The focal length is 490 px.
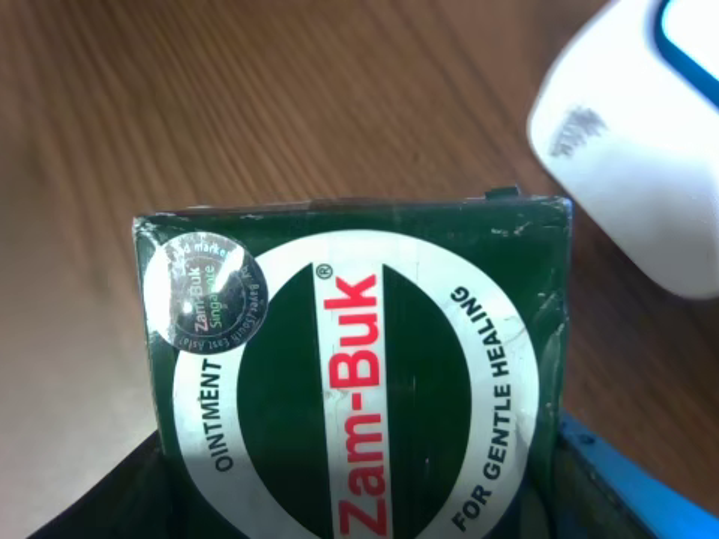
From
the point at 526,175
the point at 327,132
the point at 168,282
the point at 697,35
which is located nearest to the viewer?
the point at 168,282

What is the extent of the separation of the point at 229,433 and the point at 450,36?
21.1cm

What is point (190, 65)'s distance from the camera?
0.827ft

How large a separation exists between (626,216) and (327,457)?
14.6 centimetres

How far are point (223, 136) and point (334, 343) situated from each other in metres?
0.20

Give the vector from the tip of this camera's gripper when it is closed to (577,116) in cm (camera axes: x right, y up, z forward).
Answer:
(7.4, 8.4, 6.3)

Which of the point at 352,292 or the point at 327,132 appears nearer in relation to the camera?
the point at 352,292

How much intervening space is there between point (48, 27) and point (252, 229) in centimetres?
30.5

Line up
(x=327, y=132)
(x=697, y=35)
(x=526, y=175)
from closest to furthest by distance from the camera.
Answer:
(x=697, y=35) → (x=526, y=175) → (x=327, y=132)

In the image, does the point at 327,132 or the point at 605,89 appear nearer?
the point at 605,89

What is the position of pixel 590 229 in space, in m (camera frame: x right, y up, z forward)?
(0.093, 0.016, 0.197)

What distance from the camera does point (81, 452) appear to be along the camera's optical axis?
226mm

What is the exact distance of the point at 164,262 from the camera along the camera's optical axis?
0.07m

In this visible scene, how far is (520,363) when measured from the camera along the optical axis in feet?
0.23

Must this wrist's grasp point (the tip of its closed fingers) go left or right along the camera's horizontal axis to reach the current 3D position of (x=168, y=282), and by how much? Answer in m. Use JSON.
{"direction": "left", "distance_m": 0.023}

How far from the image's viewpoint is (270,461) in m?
0.07

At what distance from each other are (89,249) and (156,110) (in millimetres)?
81

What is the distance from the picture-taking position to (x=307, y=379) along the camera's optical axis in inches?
2.74

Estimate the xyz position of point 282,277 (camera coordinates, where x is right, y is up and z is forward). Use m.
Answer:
(-0.011, -0.001, 0.068)

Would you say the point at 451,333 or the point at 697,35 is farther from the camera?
the point at 697,35

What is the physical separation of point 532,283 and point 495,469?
0.03 m

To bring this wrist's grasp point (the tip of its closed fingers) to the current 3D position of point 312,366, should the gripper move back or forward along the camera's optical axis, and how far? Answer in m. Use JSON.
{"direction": "back", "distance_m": 0.025}

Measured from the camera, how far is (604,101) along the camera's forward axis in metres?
0.14

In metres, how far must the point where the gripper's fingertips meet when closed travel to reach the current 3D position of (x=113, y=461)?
0.18

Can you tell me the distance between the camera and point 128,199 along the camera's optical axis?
9.67 inches

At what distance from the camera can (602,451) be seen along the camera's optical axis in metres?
0.07

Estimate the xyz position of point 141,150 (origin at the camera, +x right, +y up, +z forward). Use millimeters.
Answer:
(-114, 62, 249)
